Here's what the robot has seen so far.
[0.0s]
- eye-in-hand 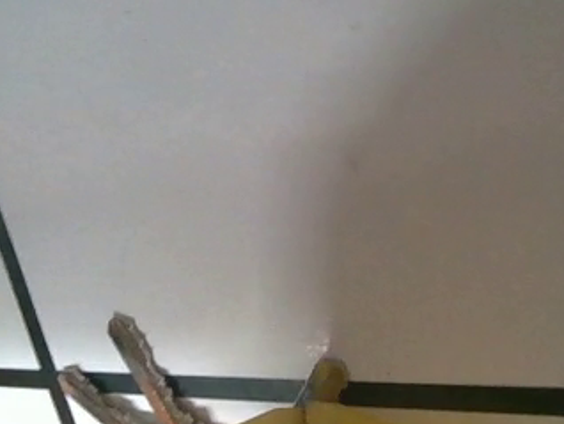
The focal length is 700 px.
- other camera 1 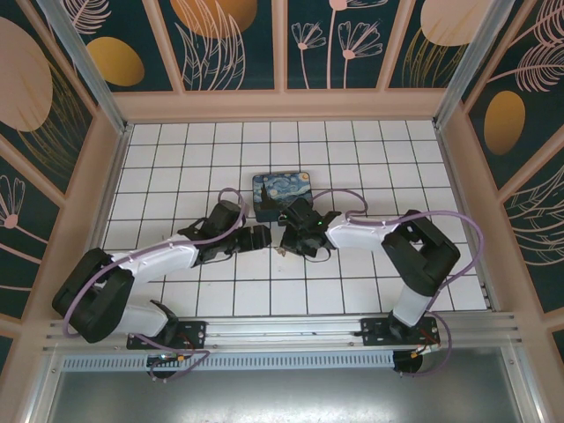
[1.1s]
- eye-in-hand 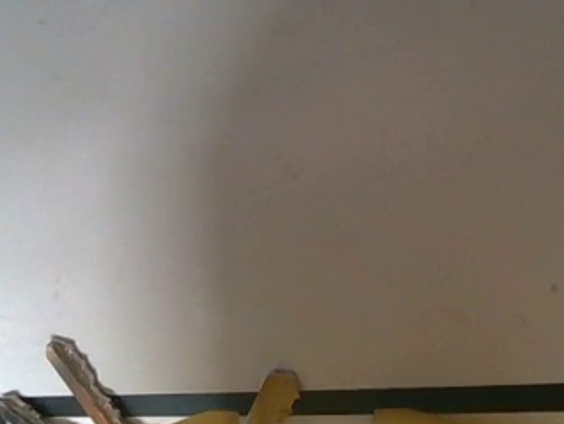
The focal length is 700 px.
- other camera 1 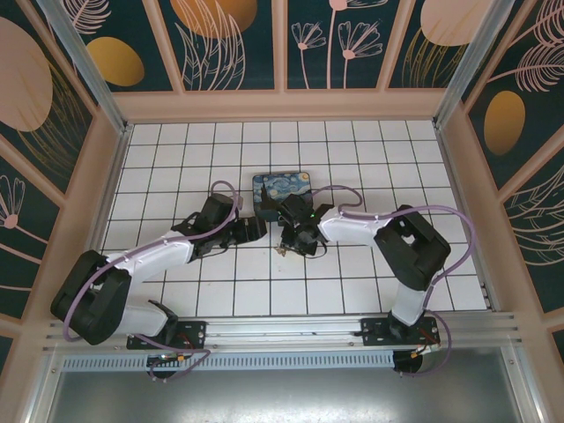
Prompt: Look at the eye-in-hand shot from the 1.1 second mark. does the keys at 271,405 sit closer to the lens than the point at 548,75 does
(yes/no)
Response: No.

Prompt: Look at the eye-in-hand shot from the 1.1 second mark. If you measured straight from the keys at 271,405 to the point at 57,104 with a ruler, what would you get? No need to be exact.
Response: 48 millimetres.

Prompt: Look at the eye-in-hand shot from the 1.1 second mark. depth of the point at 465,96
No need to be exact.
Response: 70 millimetres.

